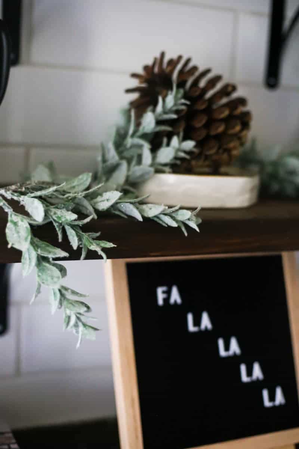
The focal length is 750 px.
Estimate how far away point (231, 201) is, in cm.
71.6
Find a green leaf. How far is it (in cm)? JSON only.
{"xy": [18, 232], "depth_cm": 57.1}
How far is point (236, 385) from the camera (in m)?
0.731
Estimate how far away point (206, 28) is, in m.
0.844
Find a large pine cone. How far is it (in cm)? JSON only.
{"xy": [200, 112], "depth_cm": 71.6}
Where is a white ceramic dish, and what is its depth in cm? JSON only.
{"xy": [203, 189], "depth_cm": 70.4}
